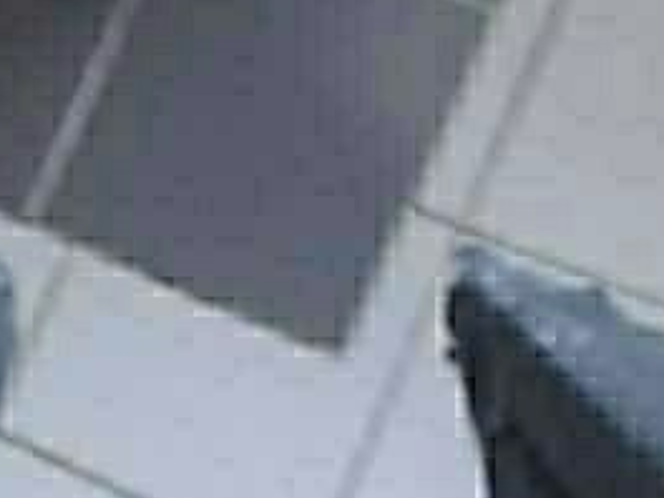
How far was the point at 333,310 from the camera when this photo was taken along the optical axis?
4.009ft

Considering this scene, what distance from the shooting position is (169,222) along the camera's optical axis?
1.273 metres

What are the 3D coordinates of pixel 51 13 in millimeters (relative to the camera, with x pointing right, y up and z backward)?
(-234, 197, -1338)

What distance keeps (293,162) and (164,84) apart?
5.12 inches

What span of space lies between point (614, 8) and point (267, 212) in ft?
0.997

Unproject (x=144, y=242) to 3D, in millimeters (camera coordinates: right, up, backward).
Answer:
(-148, 5, -1277)

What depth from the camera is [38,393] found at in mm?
1286

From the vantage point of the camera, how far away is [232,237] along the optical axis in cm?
125.5

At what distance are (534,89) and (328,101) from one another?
16.0 centimetres

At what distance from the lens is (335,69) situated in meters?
1.251

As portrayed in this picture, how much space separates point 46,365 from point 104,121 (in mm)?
202

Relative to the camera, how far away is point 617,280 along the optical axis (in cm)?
117.1

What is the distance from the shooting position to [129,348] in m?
1.269

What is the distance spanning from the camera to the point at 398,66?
1237 millimetres

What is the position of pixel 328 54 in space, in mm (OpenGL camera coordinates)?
(-3, 152, -1255)

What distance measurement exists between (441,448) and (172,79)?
1.203 feet

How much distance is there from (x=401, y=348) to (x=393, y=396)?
0.036 meters

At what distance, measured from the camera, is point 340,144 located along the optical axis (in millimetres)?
1240
